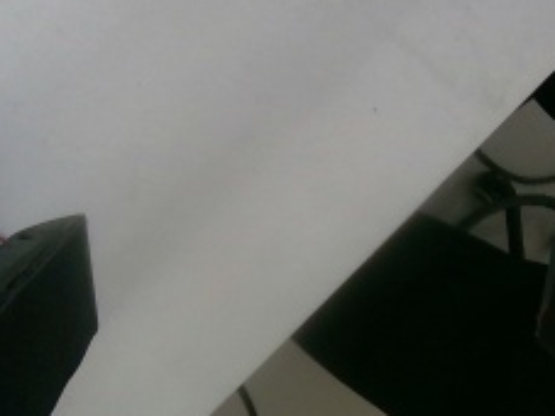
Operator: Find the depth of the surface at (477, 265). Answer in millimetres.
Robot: 430 millimetres
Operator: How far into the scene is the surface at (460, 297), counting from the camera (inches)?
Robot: 16.3 inches
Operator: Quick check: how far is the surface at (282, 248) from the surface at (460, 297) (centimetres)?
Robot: 19.2 centimetres
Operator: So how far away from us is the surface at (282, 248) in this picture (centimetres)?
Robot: 29.0 centimetres
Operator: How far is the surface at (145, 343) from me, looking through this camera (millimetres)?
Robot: 292 millimetres
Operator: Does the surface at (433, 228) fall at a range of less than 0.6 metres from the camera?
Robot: yes
